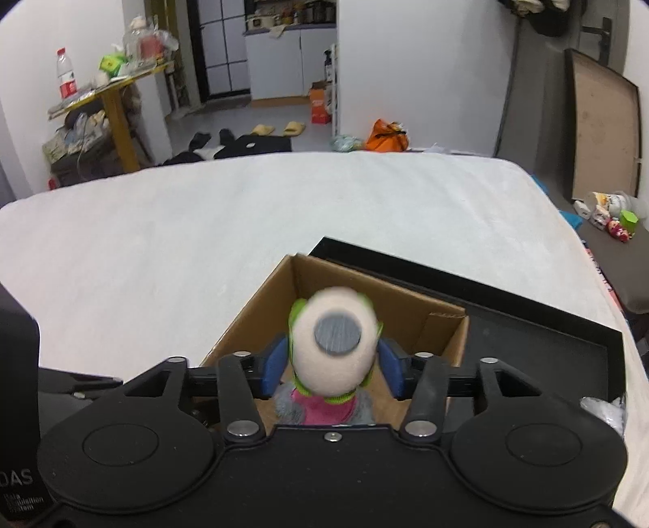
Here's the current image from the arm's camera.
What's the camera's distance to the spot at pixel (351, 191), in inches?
About 20.1 inches from the camera.

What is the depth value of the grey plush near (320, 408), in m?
That's 0.177 metres.

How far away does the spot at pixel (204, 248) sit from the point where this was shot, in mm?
418 millimetres.

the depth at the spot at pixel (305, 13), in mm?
The spot at pixel (305, 13) sits about 1976 millimetres away.

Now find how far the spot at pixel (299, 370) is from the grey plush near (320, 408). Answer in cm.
They're about 6.7 centimetres apart.

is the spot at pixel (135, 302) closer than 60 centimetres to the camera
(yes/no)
yes

